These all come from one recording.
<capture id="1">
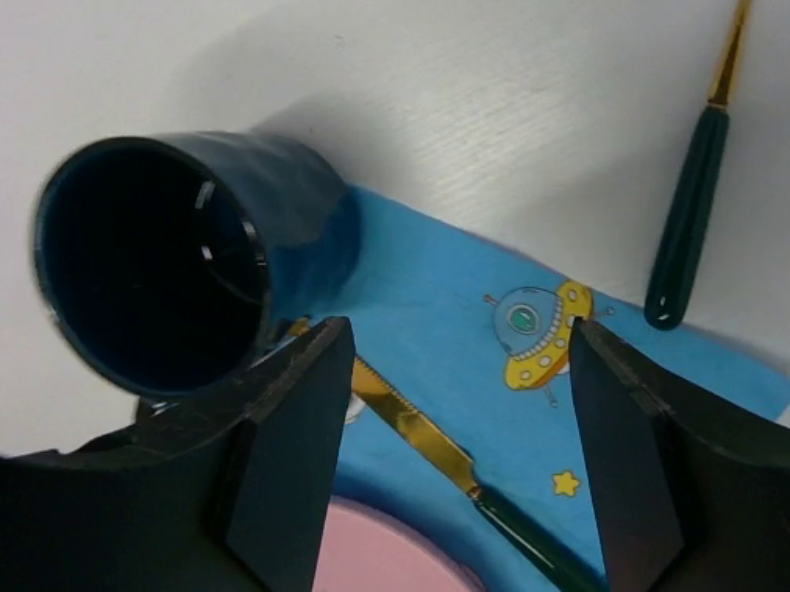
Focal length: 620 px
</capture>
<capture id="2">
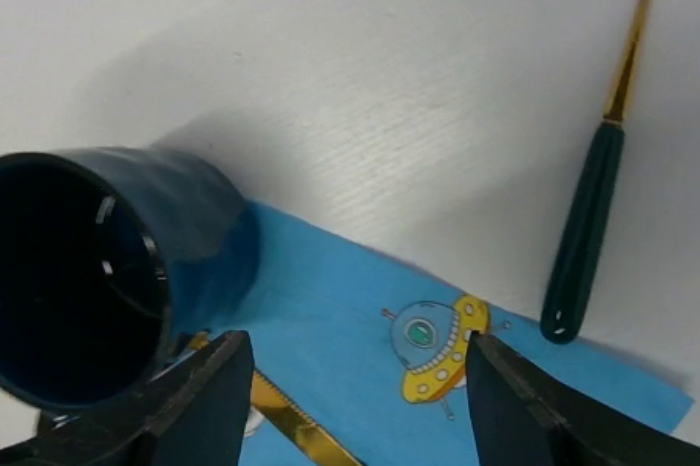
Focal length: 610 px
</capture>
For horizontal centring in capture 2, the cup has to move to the right.
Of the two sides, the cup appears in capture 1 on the left.
